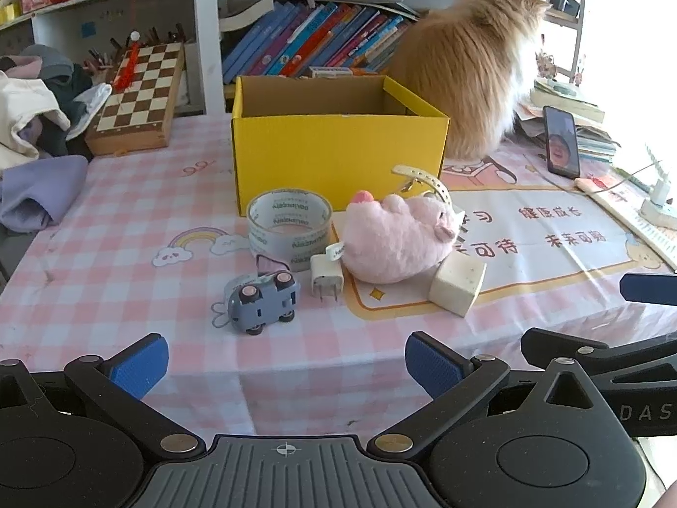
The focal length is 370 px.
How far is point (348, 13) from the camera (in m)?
0.688
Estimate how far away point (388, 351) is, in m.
0.276
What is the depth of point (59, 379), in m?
0.081
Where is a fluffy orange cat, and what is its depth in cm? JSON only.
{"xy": [473, 70], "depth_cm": 49.8}
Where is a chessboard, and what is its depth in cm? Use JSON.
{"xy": [142, 98], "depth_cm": 58.9}
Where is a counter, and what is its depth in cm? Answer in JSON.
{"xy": [130, 223], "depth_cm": 41.6}
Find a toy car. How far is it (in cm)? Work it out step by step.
Position in the image: (262, 304)
Endpoints: (227, 316), (297, 289)
Span in the image = sqrt((297 - 227)^2 + (316 - 289)^2) = 75 px
Real span: about 5.9 cm
Depth = focal length * real span / span in the image = 370 * 5.9 / 75 = 29.1 cm
